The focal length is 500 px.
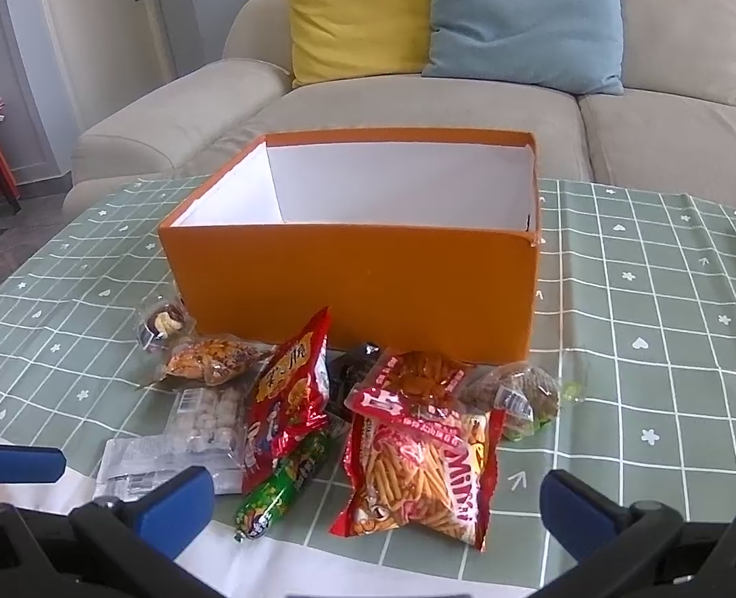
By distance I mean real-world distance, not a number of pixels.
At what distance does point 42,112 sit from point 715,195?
8.404 feet

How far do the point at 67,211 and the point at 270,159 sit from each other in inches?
25.88

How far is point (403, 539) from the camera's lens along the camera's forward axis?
0.276 meters

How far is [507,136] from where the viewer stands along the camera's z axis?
473mm

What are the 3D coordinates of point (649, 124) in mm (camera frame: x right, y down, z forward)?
(498, -327, 771)

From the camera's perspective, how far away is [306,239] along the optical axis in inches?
13.89

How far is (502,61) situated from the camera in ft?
3.206

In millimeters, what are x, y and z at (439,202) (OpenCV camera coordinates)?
(76, -105, 539)

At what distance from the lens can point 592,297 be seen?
1.414 feet

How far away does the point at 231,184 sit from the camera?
1.608 ft

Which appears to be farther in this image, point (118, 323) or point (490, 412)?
point (118, 323)

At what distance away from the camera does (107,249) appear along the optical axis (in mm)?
636

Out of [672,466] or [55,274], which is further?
[55,274]

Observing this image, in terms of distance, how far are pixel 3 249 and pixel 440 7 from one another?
2.010m

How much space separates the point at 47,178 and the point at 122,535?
2.706 m

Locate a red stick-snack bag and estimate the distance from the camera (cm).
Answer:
(421, 472), 26.0 cm

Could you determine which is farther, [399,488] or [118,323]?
[118,323]

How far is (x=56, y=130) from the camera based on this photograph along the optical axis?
2.052m
